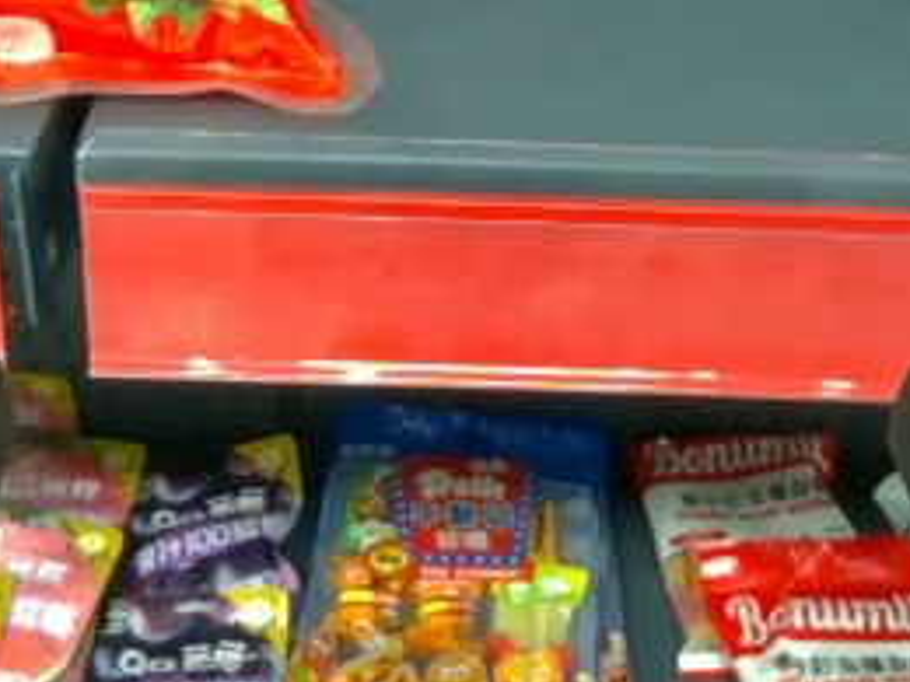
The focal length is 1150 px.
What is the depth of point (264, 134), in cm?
24.4
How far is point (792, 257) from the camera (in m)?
0.24
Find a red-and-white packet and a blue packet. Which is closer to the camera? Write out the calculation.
Red-and-white packet: pixel (729, 484), depth: about 55.0 cm
Blue packet: pixel (439, 680), depth: about 47.2 cm
Comparison: 47.2 < 55.0
Answer: blue packet
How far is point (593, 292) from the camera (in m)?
0.24
